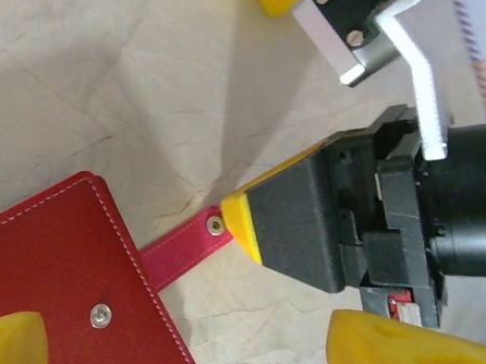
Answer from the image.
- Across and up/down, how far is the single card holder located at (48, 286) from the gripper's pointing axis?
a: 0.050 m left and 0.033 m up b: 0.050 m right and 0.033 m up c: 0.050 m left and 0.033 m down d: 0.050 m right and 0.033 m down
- c
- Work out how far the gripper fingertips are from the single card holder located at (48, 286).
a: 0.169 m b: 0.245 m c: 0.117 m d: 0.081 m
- d
